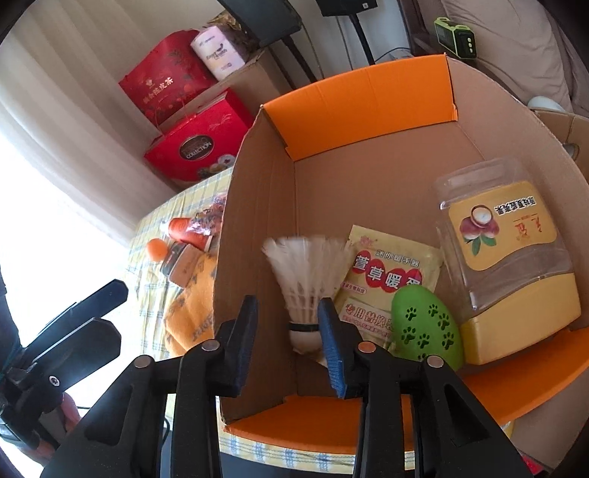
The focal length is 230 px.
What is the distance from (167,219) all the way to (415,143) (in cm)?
42.9

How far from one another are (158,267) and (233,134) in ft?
1.281

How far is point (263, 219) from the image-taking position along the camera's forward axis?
201 millimetres

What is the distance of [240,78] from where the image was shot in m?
0.492

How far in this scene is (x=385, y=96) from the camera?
0.710 ft

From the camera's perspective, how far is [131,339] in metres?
0.290

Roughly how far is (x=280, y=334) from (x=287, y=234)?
3.91 inches

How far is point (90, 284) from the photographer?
431 mm

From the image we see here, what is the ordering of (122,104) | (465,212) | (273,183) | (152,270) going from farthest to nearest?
(122,104)
(152,270)
(273,183)
(465,212)

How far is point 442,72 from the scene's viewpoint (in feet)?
0.572

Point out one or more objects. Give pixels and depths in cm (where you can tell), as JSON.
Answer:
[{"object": "orange-flapped brown cardboard box", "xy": [352, 101], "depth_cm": 22.7}, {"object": "yellow lid", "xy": [523, 318]}, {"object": "white feathered shuttlecock", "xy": [307, 285], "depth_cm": 15.8}]

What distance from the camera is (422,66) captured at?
17.6 cm

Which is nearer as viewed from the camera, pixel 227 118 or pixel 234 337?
pixel 234 337

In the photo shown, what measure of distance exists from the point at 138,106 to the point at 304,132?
0.590 m

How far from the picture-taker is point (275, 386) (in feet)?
0.454

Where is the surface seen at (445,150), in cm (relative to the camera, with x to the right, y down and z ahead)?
(17.3, -10.2, 21.1)

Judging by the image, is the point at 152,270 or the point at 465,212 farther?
the point at 152,270

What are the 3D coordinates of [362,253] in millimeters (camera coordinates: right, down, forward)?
(60, 12, 197)
